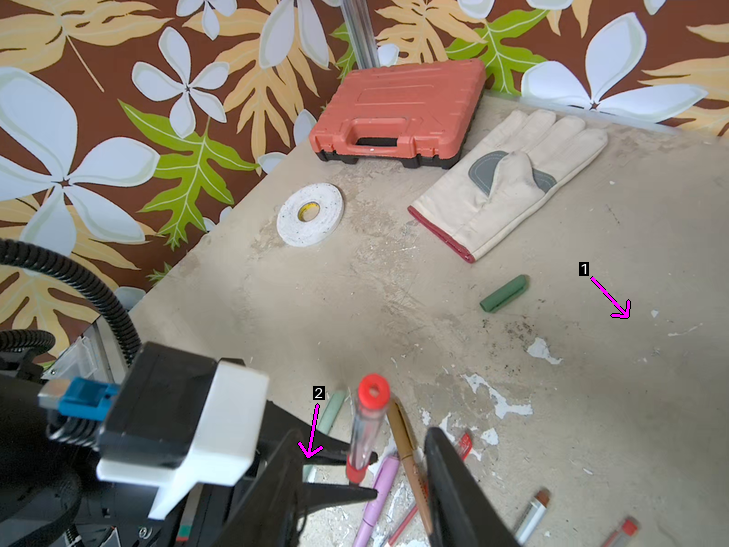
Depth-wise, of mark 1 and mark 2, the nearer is mark 2.
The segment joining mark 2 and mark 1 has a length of 33.3 cm.
